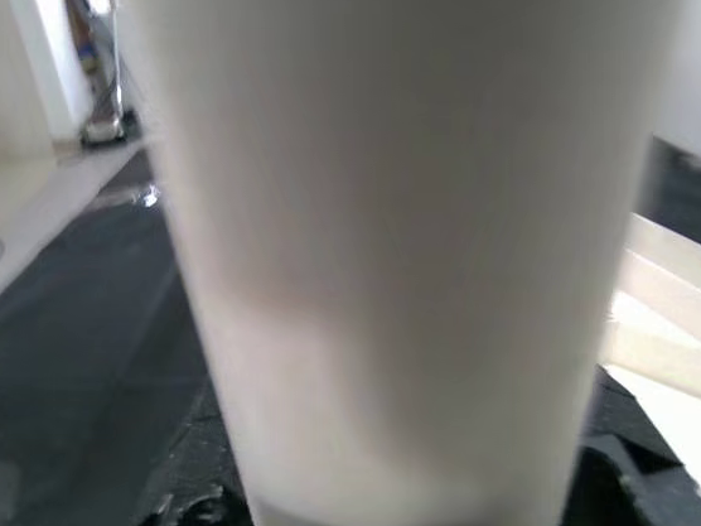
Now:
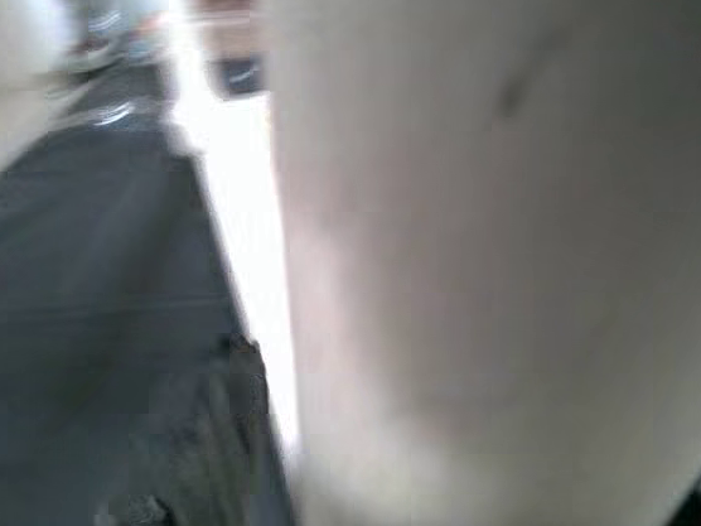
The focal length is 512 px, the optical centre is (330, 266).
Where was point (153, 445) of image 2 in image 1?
on the gripper
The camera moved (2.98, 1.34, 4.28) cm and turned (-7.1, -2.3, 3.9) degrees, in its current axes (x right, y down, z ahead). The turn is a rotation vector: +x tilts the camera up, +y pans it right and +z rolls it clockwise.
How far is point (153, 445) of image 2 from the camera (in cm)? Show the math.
Match in image 1: it moves with the camera, so can't triangulate
Depth by eye ≈ 6.7 cm
